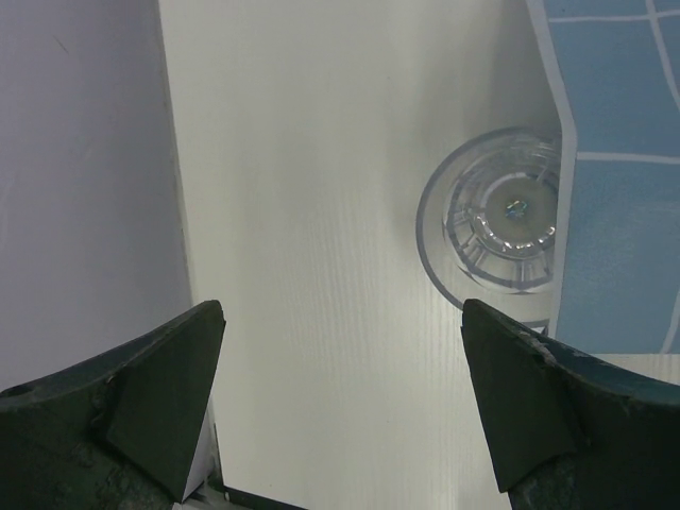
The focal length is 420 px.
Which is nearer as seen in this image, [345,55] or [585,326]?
[585,326]

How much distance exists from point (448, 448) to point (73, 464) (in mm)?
279

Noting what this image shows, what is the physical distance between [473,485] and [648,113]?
26.0cm

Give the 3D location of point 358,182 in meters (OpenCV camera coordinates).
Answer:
(0.008, -0.050, 0.287)

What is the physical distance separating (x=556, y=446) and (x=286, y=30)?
29.4 centimetres

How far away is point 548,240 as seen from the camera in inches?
9.66

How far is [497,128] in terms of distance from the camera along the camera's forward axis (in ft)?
0.81

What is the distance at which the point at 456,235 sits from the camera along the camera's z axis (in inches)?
10.52

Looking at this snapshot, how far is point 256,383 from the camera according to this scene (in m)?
0.36

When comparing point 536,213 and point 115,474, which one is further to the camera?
point 536,213

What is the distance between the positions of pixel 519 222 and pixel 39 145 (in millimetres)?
337

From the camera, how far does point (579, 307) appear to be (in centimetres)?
16.2

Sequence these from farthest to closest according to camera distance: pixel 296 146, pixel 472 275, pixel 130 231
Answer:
pixel 130 231, pixel 296 146, pixel 472 275

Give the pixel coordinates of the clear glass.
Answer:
(502,213)

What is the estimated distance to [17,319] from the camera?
0.29 meters

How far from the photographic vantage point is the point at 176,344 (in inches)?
4.25

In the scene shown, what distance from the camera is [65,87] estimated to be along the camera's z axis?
31.4 centimetres

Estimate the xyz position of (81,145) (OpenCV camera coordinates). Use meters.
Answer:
(-0.211, -0.087, 0.325)
